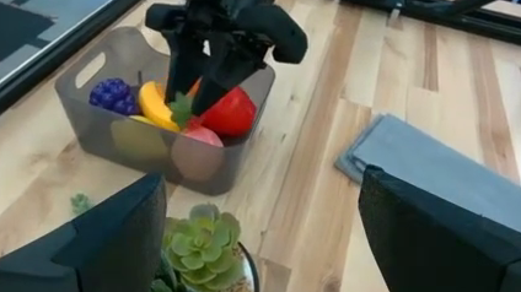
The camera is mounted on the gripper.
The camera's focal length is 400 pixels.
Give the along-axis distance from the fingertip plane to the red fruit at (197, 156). 23.4 cm.
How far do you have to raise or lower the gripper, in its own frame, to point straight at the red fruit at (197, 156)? Down: 10.2 cm.
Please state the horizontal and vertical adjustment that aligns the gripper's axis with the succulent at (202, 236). Left: 2.6 cm, down: 12.2 cm.
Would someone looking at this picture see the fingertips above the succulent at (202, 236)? Yes.
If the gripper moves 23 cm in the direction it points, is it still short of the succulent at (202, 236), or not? No.
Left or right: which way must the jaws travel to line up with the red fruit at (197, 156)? Left.
